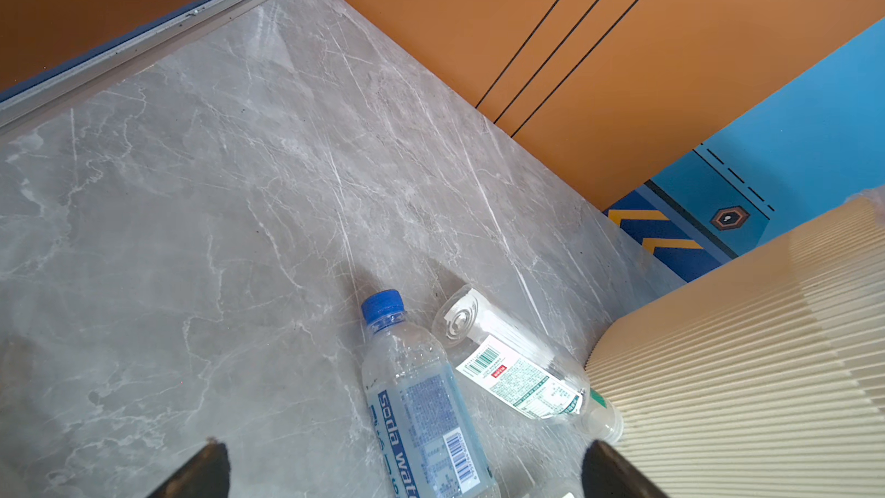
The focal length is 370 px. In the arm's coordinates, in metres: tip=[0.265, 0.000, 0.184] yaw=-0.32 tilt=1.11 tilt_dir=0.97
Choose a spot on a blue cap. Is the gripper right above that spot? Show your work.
Blue cap: at (382, 304)
Spot straight below the gripper: (264, 492)
Error right in the picture ≈ 0.056 m
Error up in the picture ≈ 0.112 m
Picture right, in the arm's axes = (cos(yaw), sin(yaw)) = (cos(-0.32), sin(-0.32)) = (0.949, -0.315)
Picture up, in the arm's axes = (-sin(yaw), cos(yaw)) = (0.315, 0.949)
Move = error right * picture right + error up * picture up = 0.056 * (0.949, -0.315) + 0.112 * (0.315, 0.949) = (0.088, 0.089) m
Goal = tip + move = (0.265, 0.000) + (0.088, 0.089) = (0.353, 0.089) m
Length of the move = sqrt(0.088^2 + 0.089^2) = 0.125 m
Lined up (within 0.02 m)? 0.125 >= 0.02, so no
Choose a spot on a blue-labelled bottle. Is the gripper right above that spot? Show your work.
Blue-labelled bottle: at (447, 493)
Spot straight below the gripper: (264, 492)
Error right in the picture ≈ 0.096 m
Error up in the picture ≈ -0.002 m
Picture right, in the arm's axes = (cos(yaw), sin(yaw)) = (cos(-0.32), sin(-0.32)) = (0.949, -0.315)
Picture up, in the arm's axes = (-sin(yaw), cos(yaw)) = (0.315, 0.949)
Move = error right * picture right + error up * picture up = 0.096 * (0.949, -0.315) + (-0.002) * (0.315, 0.949) = (0.090, -0.032) m
Goal = tip + move = (0.265, 0.000) + (0.090, -0.032) = (0.355, -0.032) m
Length of the move = sqrt(0.090^2 + (-0.032)^2) = 0.096 m
Lined up (within 0.02 m)? 0.096 >= 0.02, so no
